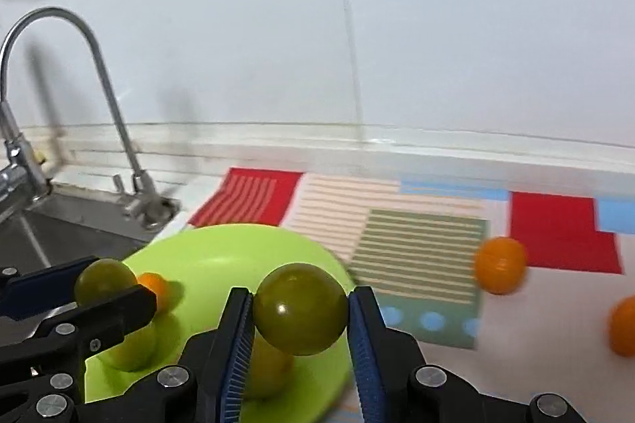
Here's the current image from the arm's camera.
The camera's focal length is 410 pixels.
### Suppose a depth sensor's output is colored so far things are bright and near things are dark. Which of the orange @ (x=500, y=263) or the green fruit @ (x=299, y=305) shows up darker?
The green fruit

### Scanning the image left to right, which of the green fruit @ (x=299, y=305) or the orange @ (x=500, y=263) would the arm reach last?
The orange

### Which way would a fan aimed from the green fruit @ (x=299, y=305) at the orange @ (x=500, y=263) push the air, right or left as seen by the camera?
Right

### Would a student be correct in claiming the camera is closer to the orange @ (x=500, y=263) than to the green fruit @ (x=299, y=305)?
No

